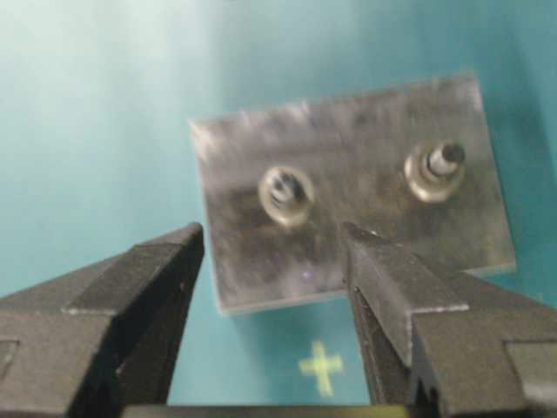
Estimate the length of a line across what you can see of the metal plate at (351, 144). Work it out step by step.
Physical size ≈ 14.7 cm
Edge pixels: (208, 216), (495, 170)
Size in pixels = √((495 - 208)² + (216 - 170)²) = 291 px
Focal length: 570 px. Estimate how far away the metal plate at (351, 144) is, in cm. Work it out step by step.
Distance = focal length · physical size / size in pixels = 570 · 14.7 / 291 = 28.8 cm
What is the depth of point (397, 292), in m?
0.10
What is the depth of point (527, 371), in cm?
7.8
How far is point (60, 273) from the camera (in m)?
0.32
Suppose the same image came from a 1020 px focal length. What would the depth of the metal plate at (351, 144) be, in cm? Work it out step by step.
Distance = focal length · physical size / size in pixels = 1020 · 14.7 / 291 = 51.5 cm
